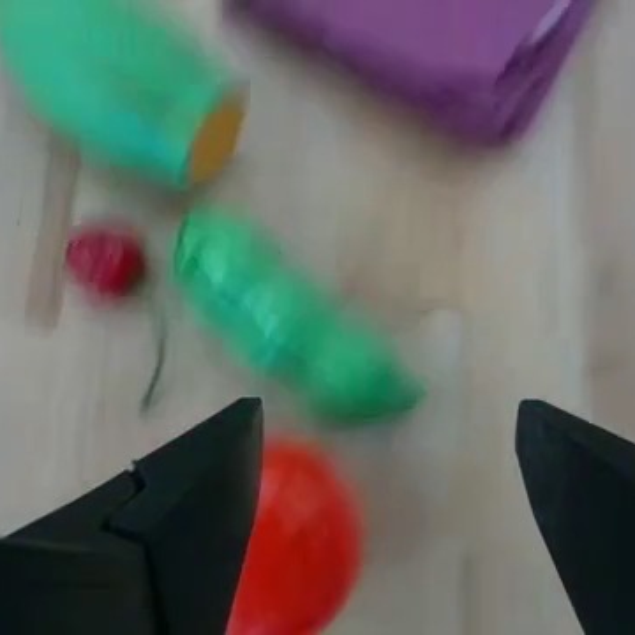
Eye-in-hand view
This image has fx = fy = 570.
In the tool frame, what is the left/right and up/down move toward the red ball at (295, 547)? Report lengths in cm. Left 2.1 centimetres / down 4.4 centimetres
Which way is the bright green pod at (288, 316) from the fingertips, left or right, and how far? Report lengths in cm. Left 2.5 centimetres
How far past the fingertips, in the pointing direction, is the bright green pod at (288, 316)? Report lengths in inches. About 2.3 inches
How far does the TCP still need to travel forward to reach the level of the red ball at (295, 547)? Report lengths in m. About 0.016 metres
